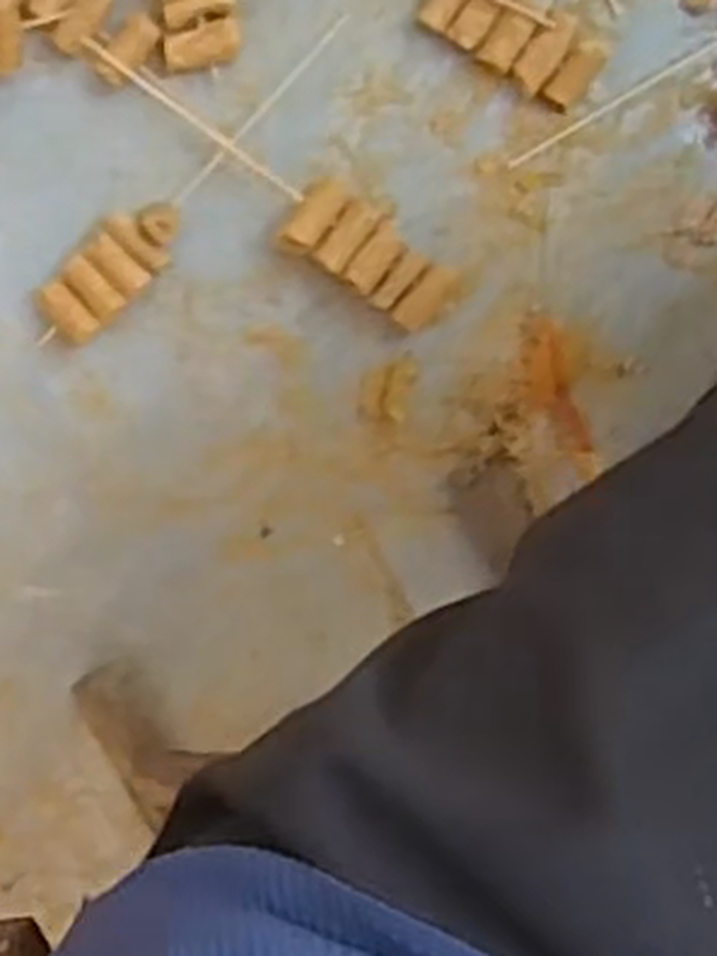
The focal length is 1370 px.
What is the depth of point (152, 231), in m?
0.70
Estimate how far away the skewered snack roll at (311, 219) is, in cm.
70.4
